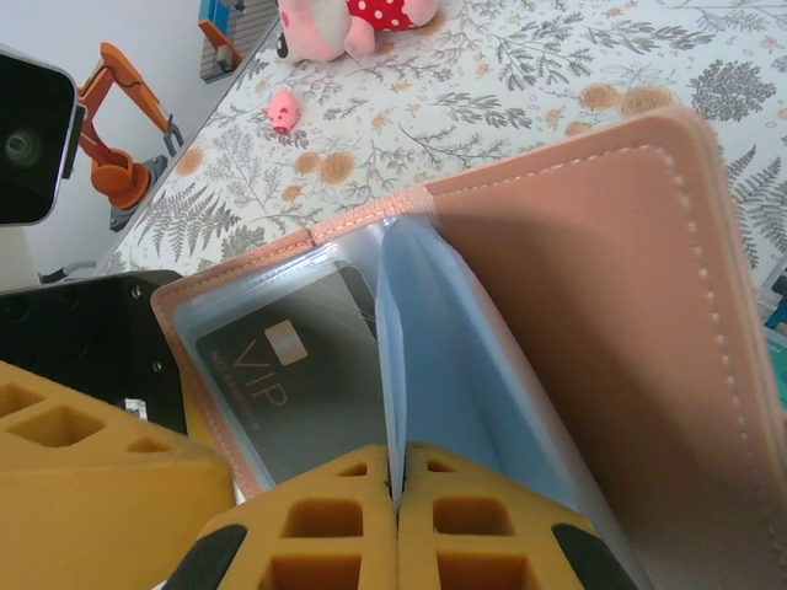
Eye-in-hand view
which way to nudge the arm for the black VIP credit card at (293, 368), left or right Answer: I'm going with left.
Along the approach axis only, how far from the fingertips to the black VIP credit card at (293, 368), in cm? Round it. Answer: Roughly 4 cm.
